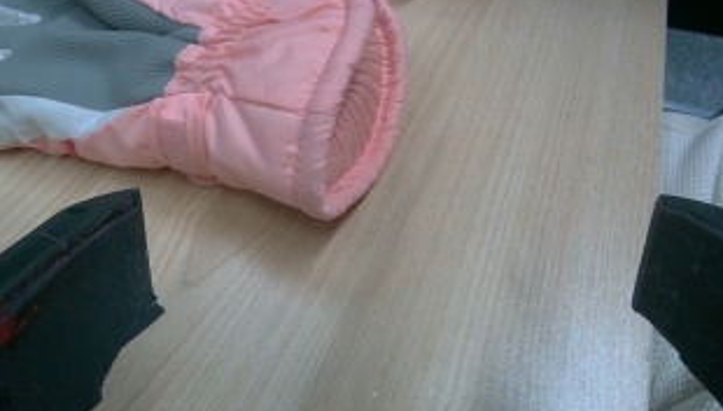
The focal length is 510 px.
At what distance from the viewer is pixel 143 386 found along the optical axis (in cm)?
12.9

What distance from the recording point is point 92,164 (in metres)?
0.181

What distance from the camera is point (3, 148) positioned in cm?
18.3

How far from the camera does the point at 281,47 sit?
0.151 metres

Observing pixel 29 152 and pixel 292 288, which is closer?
pixel 292 288

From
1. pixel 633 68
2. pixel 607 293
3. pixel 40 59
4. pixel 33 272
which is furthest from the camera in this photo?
pixel 633 68

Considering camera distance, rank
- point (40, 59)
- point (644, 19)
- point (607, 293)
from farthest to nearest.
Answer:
point (644, 19), point (40, 59), point (607, 293)

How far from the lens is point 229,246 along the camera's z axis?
158 mm

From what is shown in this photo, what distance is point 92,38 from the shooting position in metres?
0.174

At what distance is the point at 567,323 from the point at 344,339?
0.062 metres

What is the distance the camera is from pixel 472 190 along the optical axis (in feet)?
0.568

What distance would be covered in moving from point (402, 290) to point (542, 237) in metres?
0.049

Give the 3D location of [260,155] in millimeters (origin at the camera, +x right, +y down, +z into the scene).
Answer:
(-29, -15, 145)

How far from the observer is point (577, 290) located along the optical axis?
148mm

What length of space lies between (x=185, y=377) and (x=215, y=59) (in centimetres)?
9.5

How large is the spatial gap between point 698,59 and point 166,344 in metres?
1.255

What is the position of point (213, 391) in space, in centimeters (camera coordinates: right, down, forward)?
(-3.8, 4.7, 12.9)

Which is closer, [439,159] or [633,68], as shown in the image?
[439,159]

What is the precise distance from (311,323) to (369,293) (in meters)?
0.019

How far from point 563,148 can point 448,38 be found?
3.15 inches

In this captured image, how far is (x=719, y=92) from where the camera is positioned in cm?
102.3

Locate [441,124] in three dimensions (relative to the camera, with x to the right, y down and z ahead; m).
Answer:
(0.031, -0.031, 0.195)

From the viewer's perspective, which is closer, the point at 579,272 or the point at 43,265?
the point at 43,265
